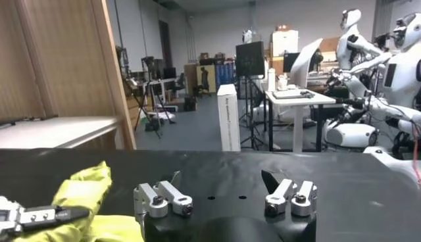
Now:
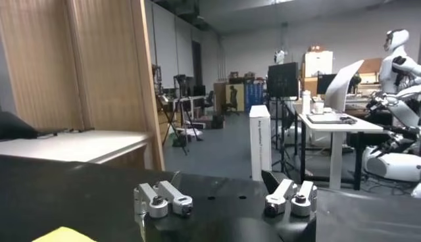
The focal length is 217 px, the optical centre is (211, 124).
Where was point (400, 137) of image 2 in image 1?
[352, 108]
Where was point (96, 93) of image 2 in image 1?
[56, 77]
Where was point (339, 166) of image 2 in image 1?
[300, 137]
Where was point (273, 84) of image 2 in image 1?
[240, 63]
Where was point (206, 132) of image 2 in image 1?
[179, 115]
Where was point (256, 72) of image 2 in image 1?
[226, 52]
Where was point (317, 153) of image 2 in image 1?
[284, 128]
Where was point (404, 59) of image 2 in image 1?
[357, 37]
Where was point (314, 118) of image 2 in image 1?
[278, 94]
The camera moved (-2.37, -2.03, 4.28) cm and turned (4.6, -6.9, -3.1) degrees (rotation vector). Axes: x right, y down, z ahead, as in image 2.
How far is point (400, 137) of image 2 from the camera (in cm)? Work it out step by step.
Match in image 1: (352, 108)
Lens distortion: small
Corrected for the turn = (352, 108) rotated by (-4.6, 6.9, 3.1) degrees = (393, 134)
Parallax in x = 393 - 400 = -7 px, too small to triangulate
Depth by eye ≈ 168.3 cm
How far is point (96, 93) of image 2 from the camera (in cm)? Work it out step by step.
Match in image 1: (56, 77)
Lens distortion: small
Corrected for the turn = (56, 77) rotated by (-4.6, 6.9, 3.1) degrees = (96, 91)
Parallax in y = 91 - 93 = -2 px, too small to triangulate
Depth by eye ≈ 172.2 cm
